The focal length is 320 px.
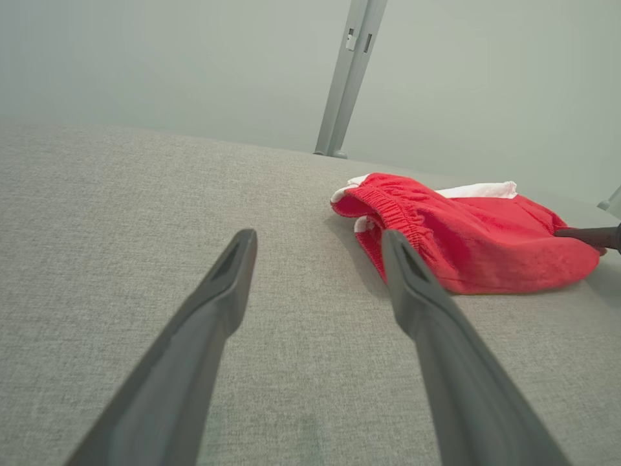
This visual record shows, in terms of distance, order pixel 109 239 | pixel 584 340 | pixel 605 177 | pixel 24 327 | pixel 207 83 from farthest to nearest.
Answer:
pixel 605 177 → pixel 207 83 → pixel 584 340 → pixel 109 239 → pixel 24 327

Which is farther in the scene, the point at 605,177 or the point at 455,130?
the point at 605,177

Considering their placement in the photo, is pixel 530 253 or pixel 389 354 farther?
pixel 530 253

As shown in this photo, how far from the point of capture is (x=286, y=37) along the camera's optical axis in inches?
23.56

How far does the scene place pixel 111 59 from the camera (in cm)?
57.5

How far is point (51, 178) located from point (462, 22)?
0.77 metres

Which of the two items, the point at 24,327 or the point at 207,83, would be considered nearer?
the point at 24,327

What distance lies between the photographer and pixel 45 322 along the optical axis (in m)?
0.17

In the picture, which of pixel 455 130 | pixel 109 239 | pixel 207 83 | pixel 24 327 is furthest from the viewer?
pixel 455 130

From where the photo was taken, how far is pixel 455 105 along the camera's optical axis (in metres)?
0.74

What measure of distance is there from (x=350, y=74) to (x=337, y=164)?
35.6cm

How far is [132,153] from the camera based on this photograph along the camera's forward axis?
0.32 meters

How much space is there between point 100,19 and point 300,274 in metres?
0.63

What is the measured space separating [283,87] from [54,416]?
0.65 meters

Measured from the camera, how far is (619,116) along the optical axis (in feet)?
2.67

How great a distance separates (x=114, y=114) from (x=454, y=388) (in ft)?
2.53

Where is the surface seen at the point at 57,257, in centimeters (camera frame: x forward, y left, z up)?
(20.0, 16.4, -1.6)

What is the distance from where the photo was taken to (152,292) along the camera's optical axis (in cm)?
19.7

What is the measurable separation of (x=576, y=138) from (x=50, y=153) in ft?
3.77

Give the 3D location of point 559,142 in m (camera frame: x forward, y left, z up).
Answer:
(0.846, -0.691, 0.250)

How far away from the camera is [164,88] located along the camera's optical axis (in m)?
0.62

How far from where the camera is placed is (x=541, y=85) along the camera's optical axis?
0.74m

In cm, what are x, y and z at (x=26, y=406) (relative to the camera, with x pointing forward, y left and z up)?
(13.9, 13.0, -8.0)
